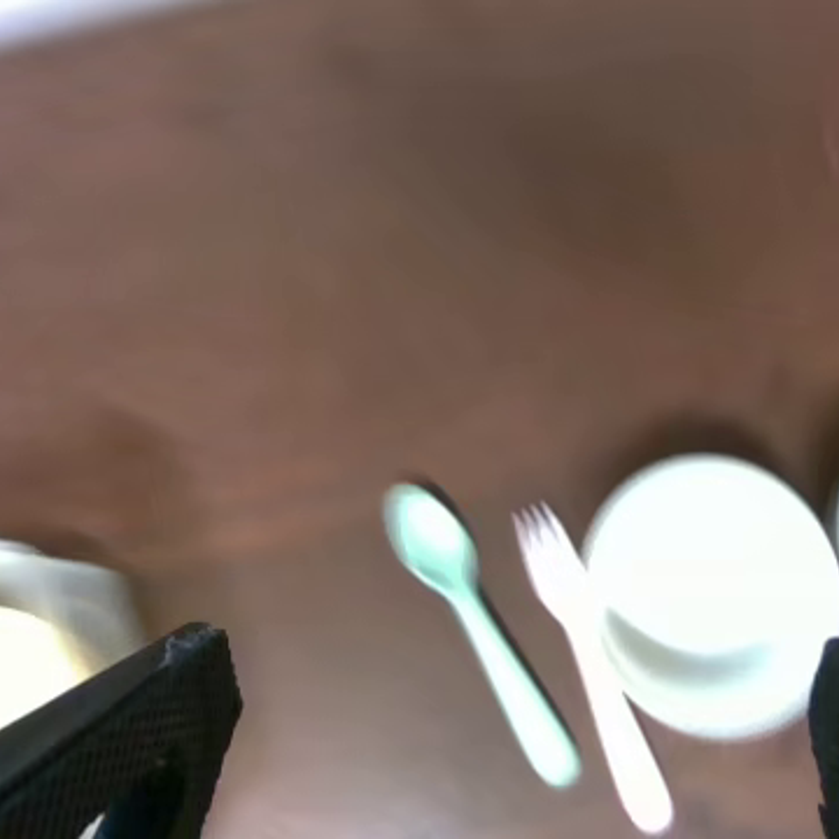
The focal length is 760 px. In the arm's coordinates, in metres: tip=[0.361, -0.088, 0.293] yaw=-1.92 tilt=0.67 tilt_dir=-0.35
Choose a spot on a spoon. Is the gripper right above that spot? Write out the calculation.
Spoon: pixel (429, 537)
Where the gripper would land: (516, 624)
Error right in the picture ≈ -0.045 m
Error up in the picture ≈ 0.043 m
Picture right, in the arm's axes = (cos(yaw), sin(yaw)) = (cos(-1.92), sin(-1.92)) = (-0.342, -0.940)
Picture up, in the arm's axes = (-sin(yaw), cos(yaw)) = (0.940, -0.342)
Move = error right × picture right + error up × picture up = -0.045 × (-0.342, -0.940) + 0.043 × (0.940, -0.342) = (0.056, 0.028) m
Target = tip + move = (0.361, -0.088) + (0.056, 0.028) = (0.417, -0.060) m
Length of the move = √(0.056² + 0.028²) = 0.063 m
Lined up (within 0.02 m)? 0.063 ≥ 0.02, so no
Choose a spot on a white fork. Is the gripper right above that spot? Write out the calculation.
White fork: pixel (553, 562)
Where the gripper would land: (516, 624)
Error right in the picture ≈ 0.019 m
Error up in the picture ≈ 0.032 m
Picture right, in the arm's axes = (cos(yaw), sin(yaw)) = (cos(-1.92), sin(-1.92)) = (-0.342, -0.940)
Picture up, in the arm's axes = (-sin(yaw), cos(yaw)) = (0.940, -0.342)
Move = error right × picture right + error up × picture up = 0.019 × (-0.342, -0.940) + 0.032 × (0.940, -0.342) = (0.024, -0.029) m
Target = tip + move = (0.361, -0.088) + (0.024, -0.029) = (0.385, -0.117) m
Length of the move = √(0.024² + (-0.029)²) = 0.038 m
Lined up (within 0.02 m)? 0.038 ≥ 0.02, so no
